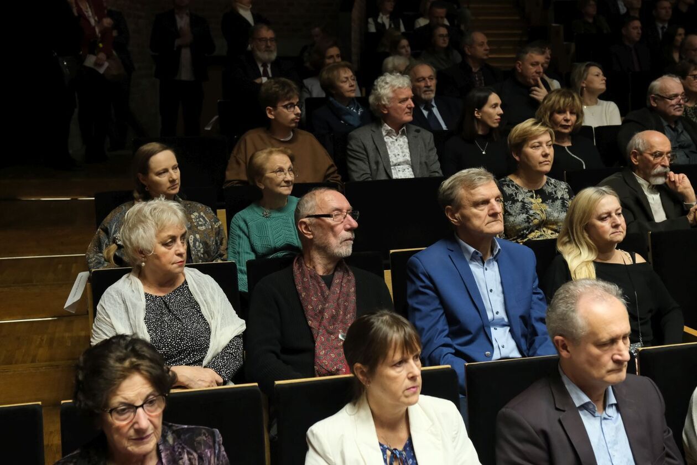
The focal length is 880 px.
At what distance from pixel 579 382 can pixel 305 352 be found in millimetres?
802

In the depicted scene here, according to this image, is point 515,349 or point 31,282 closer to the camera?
point 515,349

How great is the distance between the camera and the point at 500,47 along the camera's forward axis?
827 centimetres

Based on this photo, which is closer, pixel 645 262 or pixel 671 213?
pixel 645 262

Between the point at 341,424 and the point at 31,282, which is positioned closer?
the point at 341,424

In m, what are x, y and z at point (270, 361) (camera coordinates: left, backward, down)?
(0.20, -2.31, 0.34)

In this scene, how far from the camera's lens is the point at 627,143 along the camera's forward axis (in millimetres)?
4207

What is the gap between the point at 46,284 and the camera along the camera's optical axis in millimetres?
3545

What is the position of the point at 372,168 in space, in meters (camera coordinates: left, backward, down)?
(-0.11, -3.95, -0.29)

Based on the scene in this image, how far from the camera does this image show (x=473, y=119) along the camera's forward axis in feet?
13.1

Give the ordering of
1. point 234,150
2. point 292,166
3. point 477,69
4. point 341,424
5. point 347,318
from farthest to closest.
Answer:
point 477,69 > point 234,150 > point 292,166 > point 347,318 > point 341,424

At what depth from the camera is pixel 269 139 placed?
3.91 metres

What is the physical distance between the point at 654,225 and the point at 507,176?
1.87 ft

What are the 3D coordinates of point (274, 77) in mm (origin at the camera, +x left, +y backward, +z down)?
(358, -4223, -744)

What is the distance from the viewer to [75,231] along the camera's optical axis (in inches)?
160

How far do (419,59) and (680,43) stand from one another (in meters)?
1.88

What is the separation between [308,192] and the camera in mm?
2656

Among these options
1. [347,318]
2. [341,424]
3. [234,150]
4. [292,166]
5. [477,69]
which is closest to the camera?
[341,424]

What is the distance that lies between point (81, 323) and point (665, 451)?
7.26 ft

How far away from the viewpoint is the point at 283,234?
3061 millimetres

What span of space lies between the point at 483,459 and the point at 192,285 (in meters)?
0.95

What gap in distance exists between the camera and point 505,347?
247cm

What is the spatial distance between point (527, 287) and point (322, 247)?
60 cm
